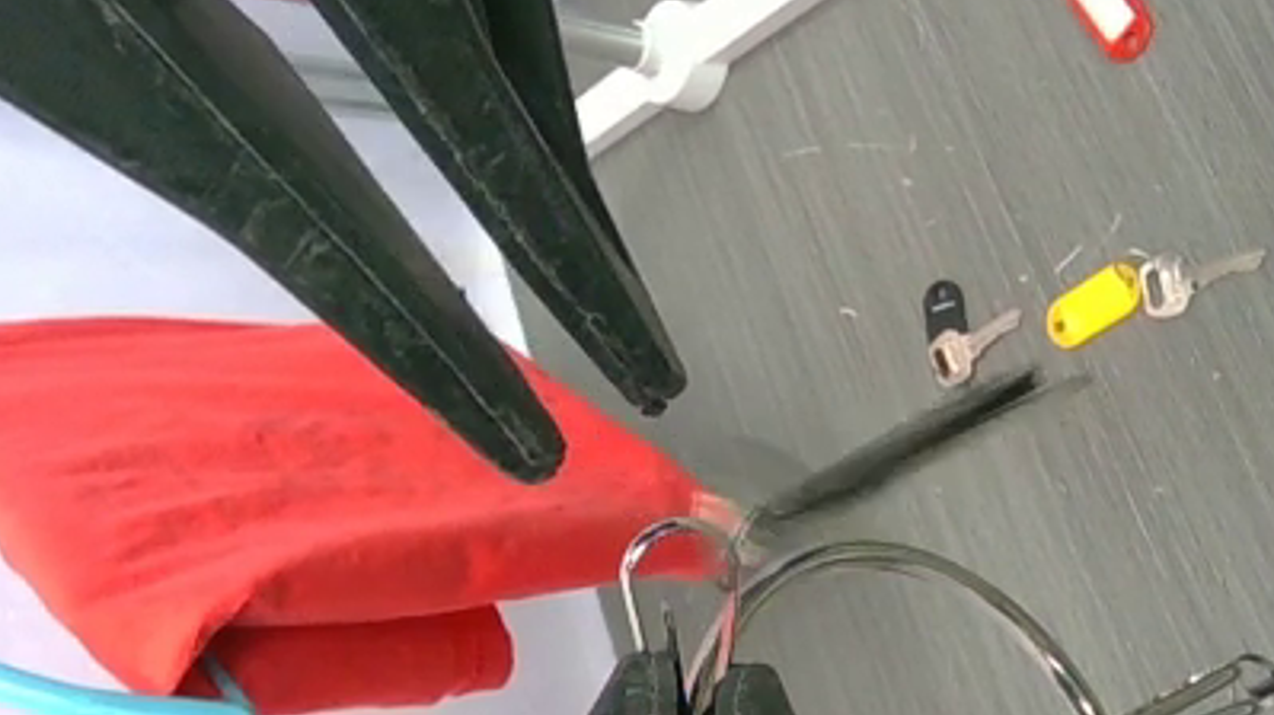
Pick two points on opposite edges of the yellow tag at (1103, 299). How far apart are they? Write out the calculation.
Physical span ~ 4.5 cm
Opposite edges: (1048, 333), (1138, 279)
Apparent span = sqrt((1138 - 1048)**2 + (333 - 279)**2) = 105 px
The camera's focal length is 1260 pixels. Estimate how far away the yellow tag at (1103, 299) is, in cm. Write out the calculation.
Depth = focal length * physical span / apparent span = 1260 * 4.5 / 105 = 54.0 cm
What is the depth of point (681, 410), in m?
0.763
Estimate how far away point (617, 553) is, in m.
0.478
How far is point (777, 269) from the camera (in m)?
0.680
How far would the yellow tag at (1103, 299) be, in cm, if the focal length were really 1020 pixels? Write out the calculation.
Depth = focal length * physical span / apparent span = 1020 * 4.5 / 105 = 43.7 cm
